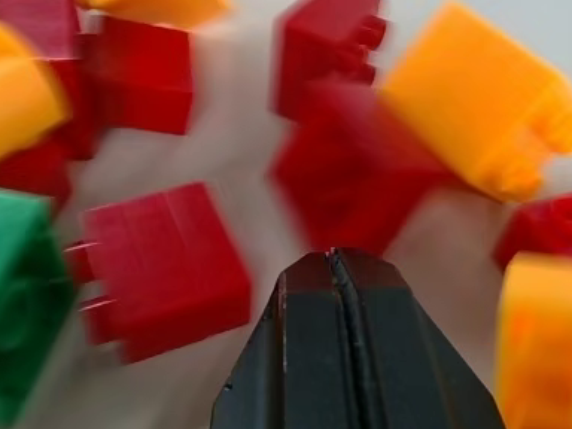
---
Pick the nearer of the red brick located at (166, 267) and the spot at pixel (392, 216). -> The red brick located at (166, 267).
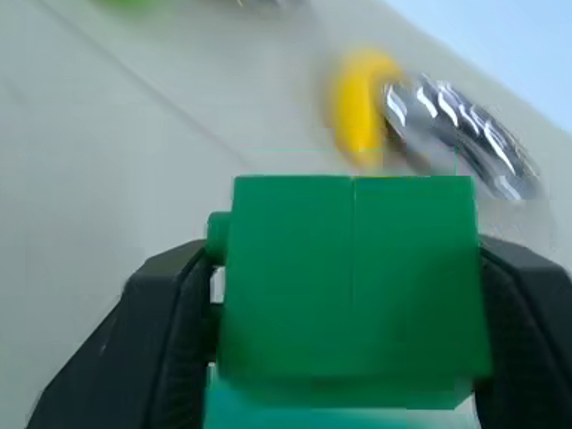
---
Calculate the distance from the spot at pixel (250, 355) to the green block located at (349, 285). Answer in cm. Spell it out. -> Two centimetres.
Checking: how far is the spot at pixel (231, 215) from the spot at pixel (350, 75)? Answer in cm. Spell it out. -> Forty-one centimetres.
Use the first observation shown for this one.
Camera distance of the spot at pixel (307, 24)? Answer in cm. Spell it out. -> Seventeen centimetres.
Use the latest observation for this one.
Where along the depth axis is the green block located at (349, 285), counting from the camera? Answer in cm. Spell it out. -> Nine centimetres.
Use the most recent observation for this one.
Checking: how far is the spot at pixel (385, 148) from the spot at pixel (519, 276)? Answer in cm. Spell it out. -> Thirty-eight centimetres.
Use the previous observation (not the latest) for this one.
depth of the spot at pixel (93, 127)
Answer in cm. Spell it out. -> Sixteen centimetres.
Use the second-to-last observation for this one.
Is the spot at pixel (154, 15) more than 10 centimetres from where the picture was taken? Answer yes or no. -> Yes.
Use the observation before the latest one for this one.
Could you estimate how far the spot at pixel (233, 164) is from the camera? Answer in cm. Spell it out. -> Seventeen centimetres.
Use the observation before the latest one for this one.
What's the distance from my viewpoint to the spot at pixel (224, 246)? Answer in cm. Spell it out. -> Twelve centimetres.
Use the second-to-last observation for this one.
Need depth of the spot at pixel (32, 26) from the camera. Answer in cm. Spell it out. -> Fifteen centimetres.
